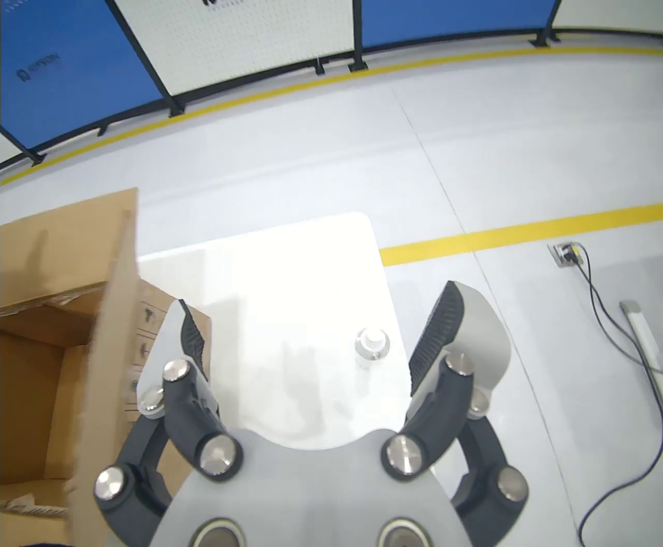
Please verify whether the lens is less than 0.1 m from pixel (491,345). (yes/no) yes
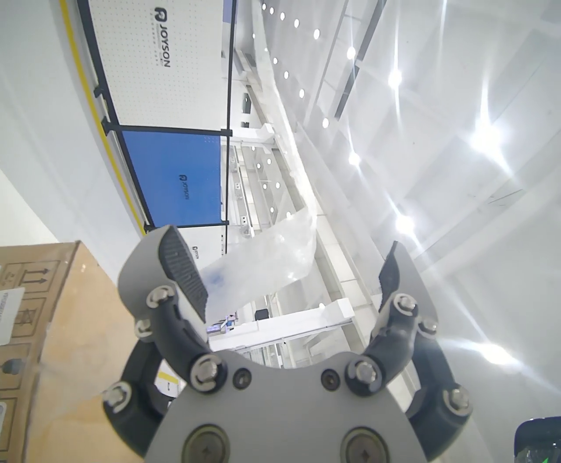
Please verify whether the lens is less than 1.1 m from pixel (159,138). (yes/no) no
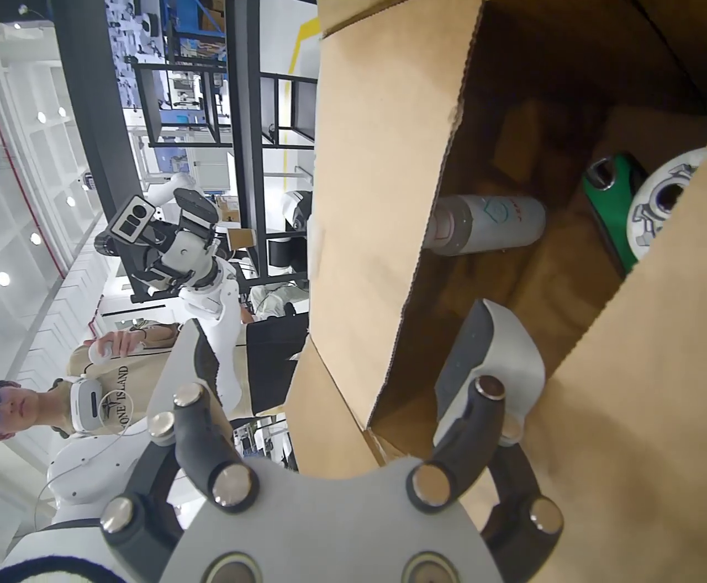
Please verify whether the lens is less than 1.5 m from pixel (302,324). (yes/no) yes
